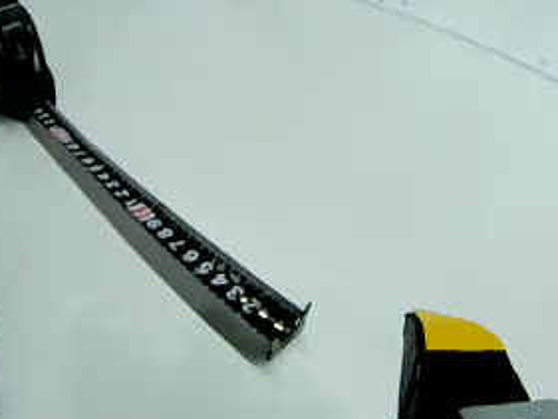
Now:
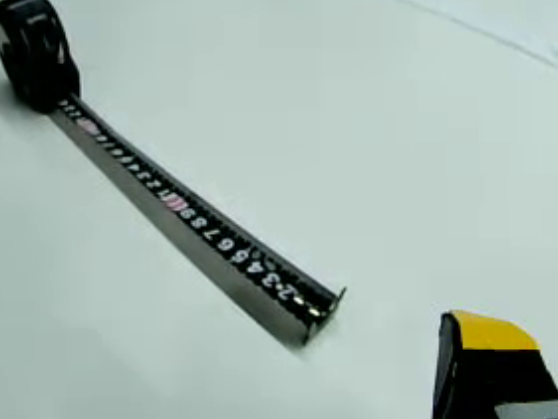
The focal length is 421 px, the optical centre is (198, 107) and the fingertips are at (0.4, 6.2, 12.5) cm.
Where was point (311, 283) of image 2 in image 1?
[276, 297]
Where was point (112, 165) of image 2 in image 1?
[82, 174]
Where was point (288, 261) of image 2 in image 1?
[254, 274]
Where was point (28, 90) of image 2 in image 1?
[3, 97]
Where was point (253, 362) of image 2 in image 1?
[217, 374]
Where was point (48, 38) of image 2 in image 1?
[23, 46]
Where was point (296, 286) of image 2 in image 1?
[261, 300]
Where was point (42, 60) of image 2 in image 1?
[16, 67]
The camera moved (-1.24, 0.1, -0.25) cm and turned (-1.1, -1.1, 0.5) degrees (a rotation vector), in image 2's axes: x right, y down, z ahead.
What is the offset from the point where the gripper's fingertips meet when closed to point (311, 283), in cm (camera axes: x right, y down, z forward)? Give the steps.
In image 1: (276, 297)
Lens distortion: too large to triangulate
Estimated depth ≈ 17.2 cm
Right of the camera ≈ 5.0 cm
Down from the camera ≈ 7.9 cm
Offset = (right, down, depth) - fingertips = (5.0, 7.9, 17.2) - (0.4, 6.2, 12.5) = (4.6, 1.7, 4.7) cm
Between the fingers? no
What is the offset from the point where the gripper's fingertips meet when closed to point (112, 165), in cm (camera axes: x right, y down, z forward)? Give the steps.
In image 1: (82, 174)
Lens distortion: too large to triangulate
Estimated depth ≈ 25.3 cm
Right of the camera ≈ -5.3 cm
Down from the camera ≈ 3.6 cm
Offset = (right, down, depth) - fingertips = (-5.3, 3.6, 25.3) - (0.4, 6.2, 12.5) = (-5.7, -2.6, 12.8) cm
Between the fingers? no
